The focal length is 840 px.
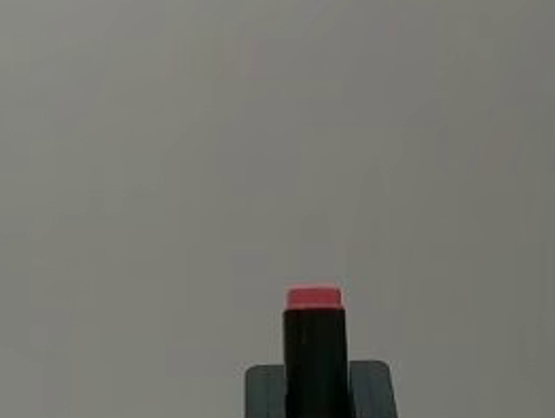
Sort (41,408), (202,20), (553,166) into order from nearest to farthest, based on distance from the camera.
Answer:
(553,166), (202,20), (41,408)

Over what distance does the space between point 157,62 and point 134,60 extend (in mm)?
15

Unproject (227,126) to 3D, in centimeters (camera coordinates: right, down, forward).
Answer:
(-2.7, -4.6, 45.6)

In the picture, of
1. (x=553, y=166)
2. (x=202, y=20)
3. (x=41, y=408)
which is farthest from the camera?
(x=41, y=408)

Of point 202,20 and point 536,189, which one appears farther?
point 202,20

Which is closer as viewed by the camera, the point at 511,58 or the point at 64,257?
the point at 511,58

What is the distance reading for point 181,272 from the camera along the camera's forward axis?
480mm

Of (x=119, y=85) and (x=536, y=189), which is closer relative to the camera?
(x=536, y=189)

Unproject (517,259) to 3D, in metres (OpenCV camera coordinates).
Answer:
(0.116, 0.024, 0.403)

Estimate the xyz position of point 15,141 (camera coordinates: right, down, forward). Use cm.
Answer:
(-15.6, -4.1, 50.0)

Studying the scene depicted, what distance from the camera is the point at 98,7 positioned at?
1.525ft

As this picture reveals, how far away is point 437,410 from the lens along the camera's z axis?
431 millimetres

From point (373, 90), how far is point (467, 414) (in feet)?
0.557

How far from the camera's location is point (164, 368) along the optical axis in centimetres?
49.3

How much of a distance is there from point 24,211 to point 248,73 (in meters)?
0.171

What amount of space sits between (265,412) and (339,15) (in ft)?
0.985

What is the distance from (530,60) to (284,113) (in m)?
0.130

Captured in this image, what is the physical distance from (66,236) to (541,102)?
0.285 meters

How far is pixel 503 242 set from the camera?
405 mm

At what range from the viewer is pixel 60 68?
479 millimetres

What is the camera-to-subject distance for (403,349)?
433 millimetres

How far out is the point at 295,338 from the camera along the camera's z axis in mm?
163

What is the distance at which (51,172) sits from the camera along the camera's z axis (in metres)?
0.501
